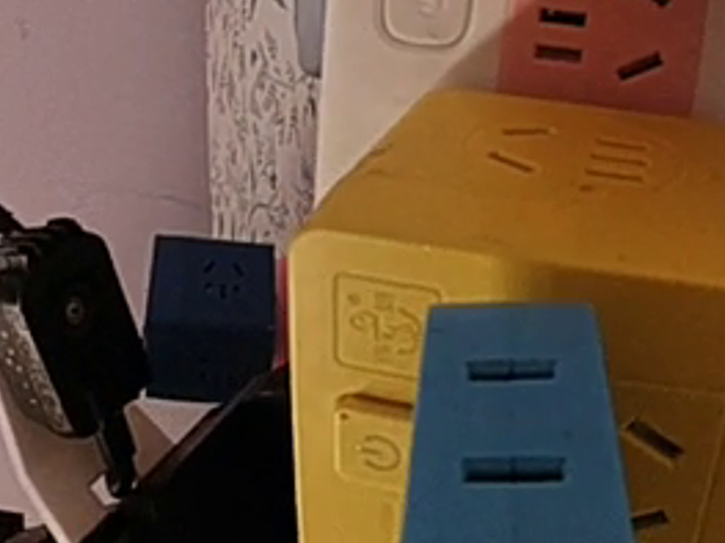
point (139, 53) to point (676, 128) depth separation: 72.7 centimeters.
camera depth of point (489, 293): 10.6 centimeters.
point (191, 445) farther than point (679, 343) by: 16.5 centimeters.
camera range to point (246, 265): 44.2 centimeters.
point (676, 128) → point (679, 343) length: 5.4 centimeters.
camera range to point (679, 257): 10.5 centimeters.
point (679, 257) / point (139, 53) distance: 83.2 centimeters.
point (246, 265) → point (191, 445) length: 18.2 centimeters.
